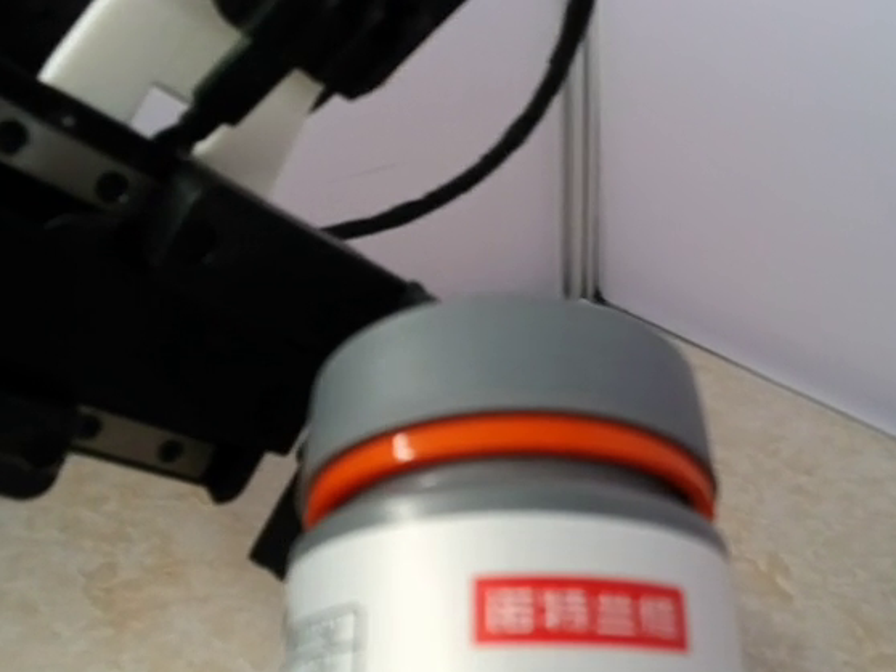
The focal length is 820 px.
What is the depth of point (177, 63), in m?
0.14
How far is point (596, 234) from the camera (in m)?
0.96
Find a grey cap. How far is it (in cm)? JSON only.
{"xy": [487, 353], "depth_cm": 8.2}
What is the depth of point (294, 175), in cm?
74.4
